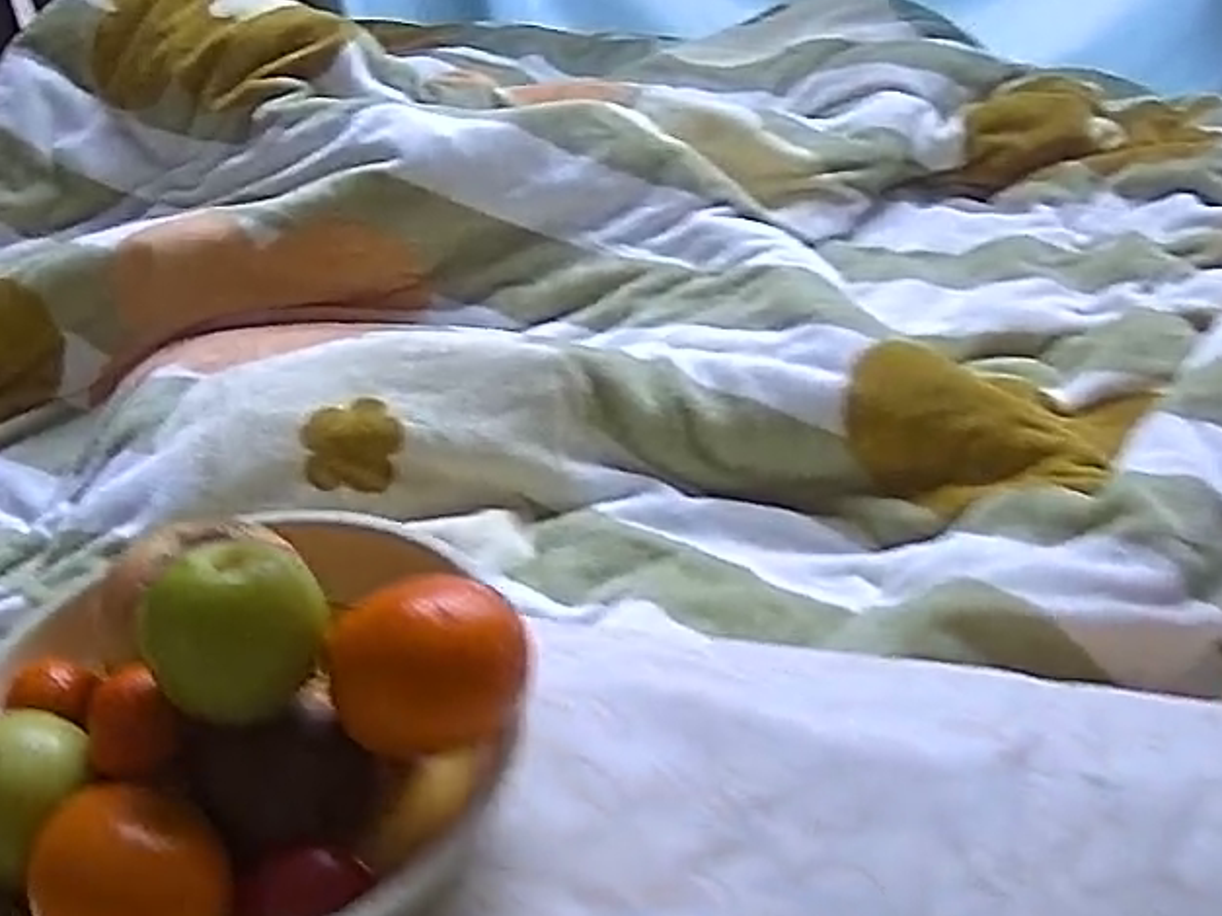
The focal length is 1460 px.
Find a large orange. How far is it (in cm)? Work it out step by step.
Position in the image: (423, 663)
Edges: (330, 687), (525, 642)
Span in the image = √((525 − 330)² + (687 − 642)²) = 200 px
Actual span ≈ 5.4 cm
Distance = focal length × actual span / span in the image = 1460 × 5.4 / 200 = 39.4 cm
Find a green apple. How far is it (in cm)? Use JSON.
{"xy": [229, 628], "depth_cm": 36.1}
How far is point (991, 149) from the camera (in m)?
1.111
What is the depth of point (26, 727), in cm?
37.7
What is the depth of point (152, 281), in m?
0.931
